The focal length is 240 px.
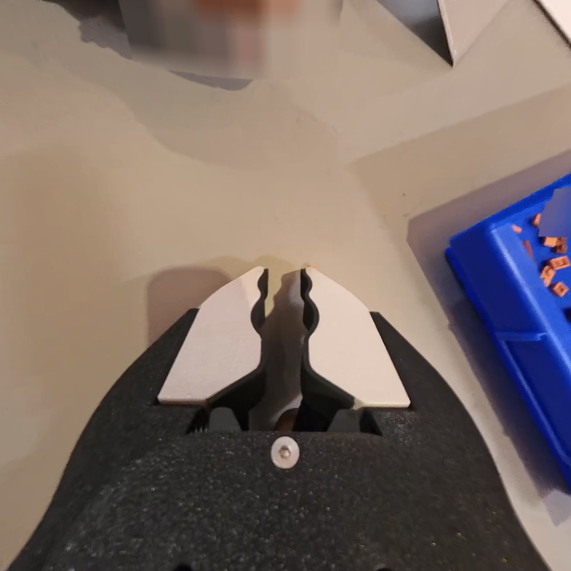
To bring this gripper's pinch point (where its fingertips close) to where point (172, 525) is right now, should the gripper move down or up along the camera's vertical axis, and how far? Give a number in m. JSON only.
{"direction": "down", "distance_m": 0.049}

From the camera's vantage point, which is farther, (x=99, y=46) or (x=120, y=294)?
(x=99, y=46)

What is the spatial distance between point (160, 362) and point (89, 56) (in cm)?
21.5

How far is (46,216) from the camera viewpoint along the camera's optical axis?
140 millimetres

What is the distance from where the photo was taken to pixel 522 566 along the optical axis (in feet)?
0.131

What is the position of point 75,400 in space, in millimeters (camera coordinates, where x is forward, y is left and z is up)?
(128, 112, -61)

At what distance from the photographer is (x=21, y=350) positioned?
0.128 meters

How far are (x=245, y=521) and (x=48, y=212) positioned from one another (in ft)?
0.608

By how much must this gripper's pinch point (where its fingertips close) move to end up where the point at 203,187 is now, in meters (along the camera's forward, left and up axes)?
(0.012, 0.053, 0.056)

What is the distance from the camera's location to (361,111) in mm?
184

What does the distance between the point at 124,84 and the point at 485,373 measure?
1.025 feet

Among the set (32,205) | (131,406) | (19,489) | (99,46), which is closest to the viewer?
(131,406)

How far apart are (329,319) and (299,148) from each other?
5.40 inches

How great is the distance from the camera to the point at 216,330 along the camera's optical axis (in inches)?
3.34

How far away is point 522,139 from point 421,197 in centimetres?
11.5

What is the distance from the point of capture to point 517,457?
15.9 centimetres

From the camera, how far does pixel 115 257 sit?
14.2cm

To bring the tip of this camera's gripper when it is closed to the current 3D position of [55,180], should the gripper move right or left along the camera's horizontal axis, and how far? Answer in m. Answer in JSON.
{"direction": "left", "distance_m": 0.138}

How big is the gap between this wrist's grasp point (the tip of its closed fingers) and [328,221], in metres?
0.052

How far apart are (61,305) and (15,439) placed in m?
0.069

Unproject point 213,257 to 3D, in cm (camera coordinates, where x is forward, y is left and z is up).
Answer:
(15.1, 4.5, 1.7)

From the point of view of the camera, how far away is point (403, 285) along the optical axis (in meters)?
0.167

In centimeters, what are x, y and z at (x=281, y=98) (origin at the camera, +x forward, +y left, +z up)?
(17.5, 0.3, 13.7)

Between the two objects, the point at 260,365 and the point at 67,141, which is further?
the point at 67,141

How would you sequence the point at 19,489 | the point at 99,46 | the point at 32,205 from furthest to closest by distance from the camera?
the point at 99,46 > the point at 32,205 > the point at 19,489

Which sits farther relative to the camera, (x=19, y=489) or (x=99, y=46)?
(x=99, y=46)

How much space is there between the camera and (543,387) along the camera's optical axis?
0.130 m
